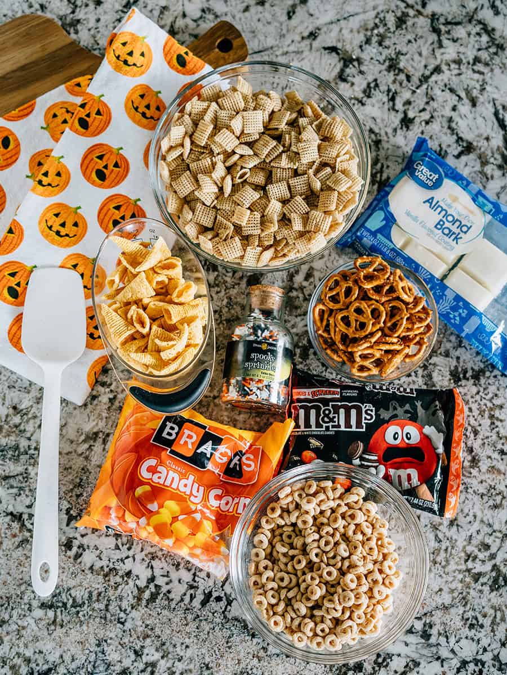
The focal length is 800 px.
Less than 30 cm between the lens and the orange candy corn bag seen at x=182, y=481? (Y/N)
N.

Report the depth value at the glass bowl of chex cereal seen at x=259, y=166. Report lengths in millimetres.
738 mm.

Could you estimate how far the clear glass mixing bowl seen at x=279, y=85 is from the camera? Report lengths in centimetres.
79.3 cm.

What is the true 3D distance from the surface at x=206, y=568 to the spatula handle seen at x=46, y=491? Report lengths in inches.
6.6 in.

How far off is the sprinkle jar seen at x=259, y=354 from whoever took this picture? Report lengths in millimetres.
730 mm.

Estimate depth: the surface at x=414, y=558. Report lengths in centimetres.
74.1 cm.

